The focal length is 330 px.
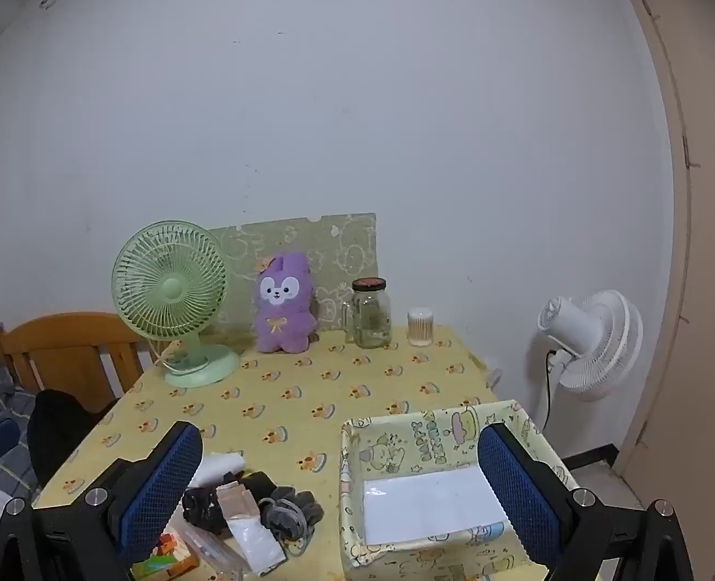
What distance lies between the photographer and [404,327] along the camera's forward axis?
82.7cm

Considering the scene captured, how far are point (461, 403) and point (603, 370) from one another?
0.398 m

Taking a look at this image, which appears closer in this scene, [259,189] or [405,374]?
[405,374]

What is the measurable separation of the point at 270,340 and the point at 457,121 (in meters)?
0.675

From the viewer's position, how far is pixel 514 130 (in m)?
0.716

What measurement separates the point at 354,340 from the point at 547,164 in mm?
684

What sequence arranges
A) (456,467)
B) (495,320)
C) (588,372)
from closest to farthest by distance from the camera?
(456,467) → (588,372) → (495,320)

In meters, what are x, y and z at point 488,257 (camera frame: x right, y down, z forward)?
(0.330, -0.090, 0.798)

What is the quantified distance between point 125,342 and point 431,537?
3.059 feet

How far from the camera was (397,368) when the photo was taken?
0.619 m

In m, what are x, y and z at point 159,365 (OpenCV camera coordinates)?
(-0.466, 0.165, 0.673)

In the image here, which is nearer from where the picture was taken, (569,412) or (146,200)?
(146,200)

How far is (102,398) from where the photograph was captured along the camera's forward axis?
0.821m

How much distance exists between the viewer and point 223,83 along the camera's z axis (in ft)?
2.149

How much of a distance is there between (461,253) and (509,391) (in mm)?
452

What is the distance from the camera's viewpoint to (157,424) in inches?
17.99

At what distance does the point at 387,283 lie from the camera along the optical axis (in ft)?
2.646

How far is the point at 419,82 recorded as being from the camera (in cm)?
68.1

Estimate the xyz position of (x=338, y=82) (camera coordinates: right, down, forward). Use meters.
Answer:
(-0.037, -0.492, 0.677)

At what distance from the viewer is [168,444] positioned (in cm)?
8.5

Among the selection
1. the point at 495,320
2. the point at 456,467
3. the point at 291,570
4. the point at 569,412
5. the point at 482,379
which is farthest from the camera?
the point at 569,412

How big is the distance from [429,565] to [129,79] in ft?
3.688
